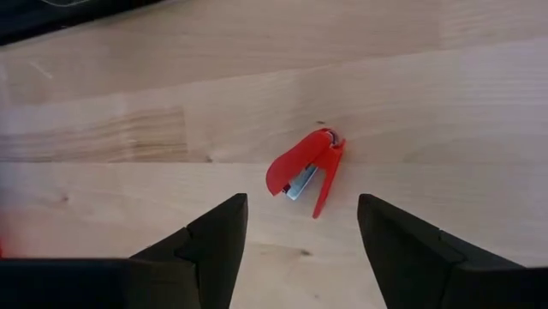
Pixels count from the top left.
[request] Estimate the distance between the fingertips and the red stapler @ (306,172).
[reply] Around 1.1 inches
